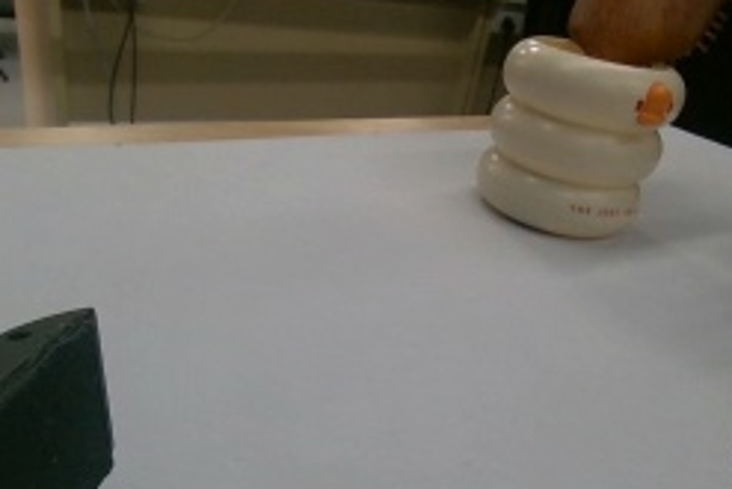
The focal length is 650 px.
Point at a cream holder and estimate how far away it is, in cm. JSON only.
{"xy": [567, 164], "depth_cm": 36.2}
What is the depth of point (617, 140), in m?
0.353
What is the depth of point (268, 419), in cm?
21.4
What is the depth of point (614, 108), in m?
0.340
